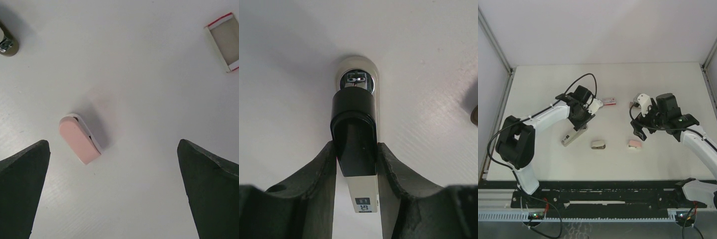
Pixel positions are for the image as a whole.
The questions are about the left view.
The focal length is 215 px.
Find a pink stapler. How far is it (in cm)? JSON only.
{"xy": [79, 140], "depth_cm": 24.2}
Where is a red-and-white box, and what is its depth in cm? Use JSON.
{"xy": [230, 42], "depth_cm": 27.8}
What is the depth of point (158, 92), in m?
0.280
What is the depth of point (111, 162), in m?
0.283
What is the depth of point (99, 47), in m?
0.274
